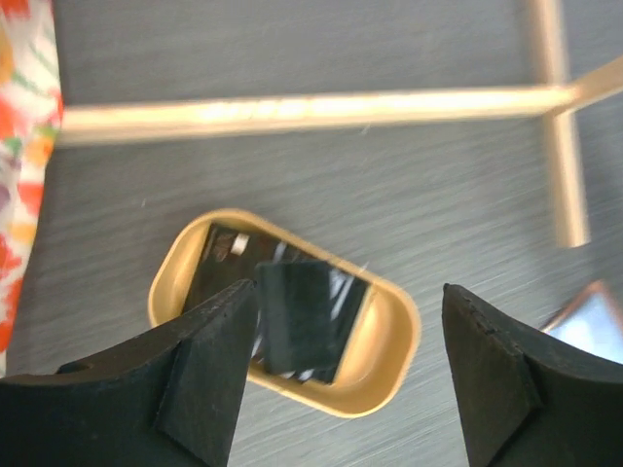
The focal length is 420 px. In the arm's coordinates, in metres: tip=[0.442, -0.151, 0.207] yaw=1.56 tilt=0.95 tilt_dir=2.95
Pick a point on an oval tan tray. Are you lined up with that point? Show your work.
Oval tan tray: pixel (382, 344)
Spot straight below the gripper: (297, 273)
Error right in the picture: about 0.075 m
Error up in the picture: about -0.060 m
Picture right, in the arm's axes = (cos(yaw), sin(yaw)) = (cos(1.56), sin(1.56)) = (0.011, 1.000)
Picture up, in the arm's axes = (-sin(yaw), cos(yaw)) = (-1.000, 0.011)
Move = error right * picture right + error up * picture up = 0.075 * (0.011, 1.000) + (-0.060) * (-1.000, 0.011) = (0.061, 0.074) m
Goal = tip + move = (0.442, -0.151) + (0.061, 0.074) = (0.503, -0.077) m
Length of the move = sqrt(0.061^2 + 0.074^2) = 0.096 m
Lined up (within 0.02 m)? 0.096 >= 0.02, so no
